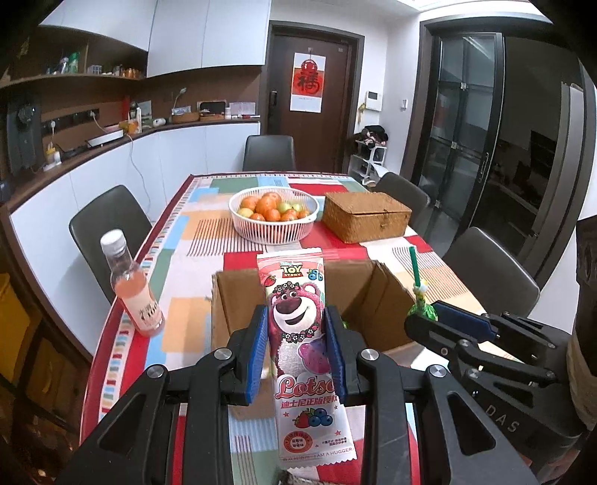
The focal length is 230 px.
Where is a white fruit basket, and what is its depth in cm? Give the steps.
Location: (258, 231)
Edge pixels: (231, 215), (316, 215)
Apparent span = 316 - 231 = 85 px
Physical span ≈ 22.1 cm
Distance = focal length * physical span / apparent span = 230 * 22.1 / 85 = 59.8 cm
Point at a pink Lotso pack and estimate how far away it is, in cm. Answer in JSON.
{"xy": [312, 423], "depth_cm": 9.1}
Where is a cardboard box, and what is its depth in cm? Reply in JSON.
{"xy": [372, 300], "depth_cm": 34.3}
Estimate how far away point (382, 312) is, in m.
0.320
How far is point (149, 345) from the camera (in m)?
0.321
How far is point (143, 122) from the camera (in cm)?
150.5
